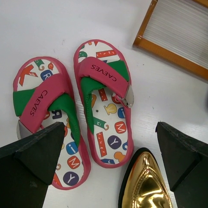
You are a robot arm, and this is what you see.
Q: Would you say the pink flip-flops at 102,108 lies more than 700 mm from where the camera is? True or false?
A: False.
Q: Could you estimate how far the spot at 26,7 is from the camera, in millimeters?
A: Estimated at 378 mm.
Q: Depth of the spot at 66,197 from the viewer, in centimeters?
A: That's 33.4 cm.
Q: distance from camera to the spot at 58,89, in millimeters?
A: It's 278 mm away.
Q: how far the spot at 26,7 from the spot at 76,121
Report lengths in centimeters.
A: I get 28.0 cm.
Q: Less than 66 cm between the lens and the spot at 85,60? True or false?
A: True.
